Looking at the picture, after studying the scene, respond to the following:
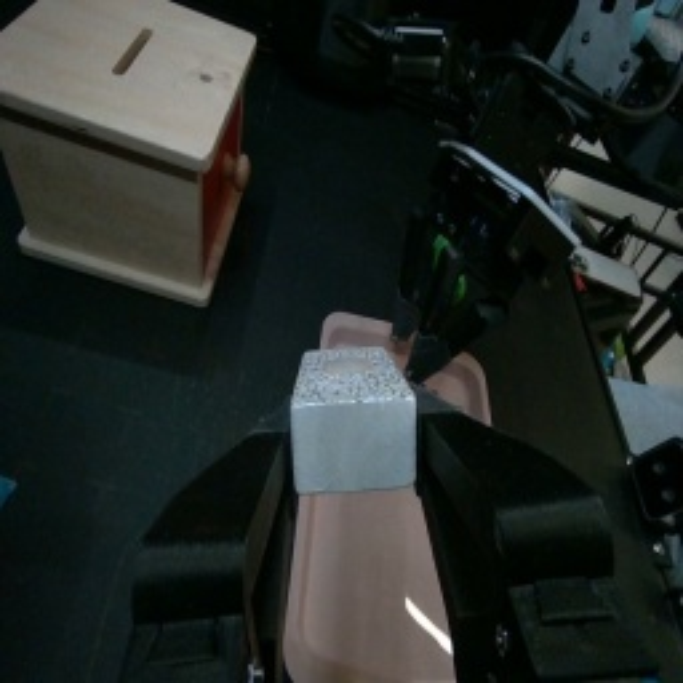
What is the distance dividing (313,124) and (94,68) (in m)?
0.301

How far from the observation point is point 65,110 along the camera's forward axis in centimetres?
25.4

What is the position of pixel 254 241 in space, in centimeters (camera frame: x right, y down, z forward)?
(-8.7, -7.7, 41.4)

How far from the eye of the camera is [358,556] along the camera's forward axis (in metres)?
0.296

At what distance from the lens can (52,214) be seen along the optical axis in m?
0.310

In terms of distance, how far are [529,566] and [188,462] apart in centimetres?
26.5

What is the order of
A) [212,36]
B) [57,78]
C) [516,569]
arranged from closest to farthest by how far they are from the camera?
[516,569] < [57,78] < [212,36]

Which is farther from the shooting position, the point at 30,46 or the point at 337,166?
the point at 337,166

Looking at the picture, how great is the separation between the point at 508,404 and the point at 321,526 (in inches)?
8.30

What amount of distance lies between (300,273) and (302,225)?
0.054 meters

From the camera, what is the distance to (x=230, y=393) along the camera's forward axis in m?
0.328

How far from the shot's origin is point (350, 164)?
1.706 feet

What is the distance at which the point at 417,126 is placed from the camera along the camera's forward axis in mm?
610

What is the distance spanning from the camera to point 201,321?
13.88 inches

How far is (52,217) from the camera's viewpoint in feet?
1.024

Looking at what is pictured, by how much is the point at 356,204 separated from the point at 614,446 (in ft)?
1.090

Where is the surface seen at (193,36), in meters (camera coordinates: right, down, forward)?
(-0.121, -0.188, 0.335)

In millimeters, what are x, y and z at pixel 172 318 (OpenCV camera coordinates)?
(-142, -17, 346)

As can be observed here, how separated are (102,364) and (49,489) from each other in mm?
76

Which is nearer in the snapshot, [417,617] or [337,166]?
[417,617]

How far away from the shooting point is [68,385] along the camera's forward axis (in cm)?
29.7

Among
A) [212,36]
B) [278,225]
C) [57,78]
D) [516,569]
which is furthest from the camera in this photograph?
[278,225]

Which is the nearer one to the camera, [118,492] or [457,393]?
[118,492]
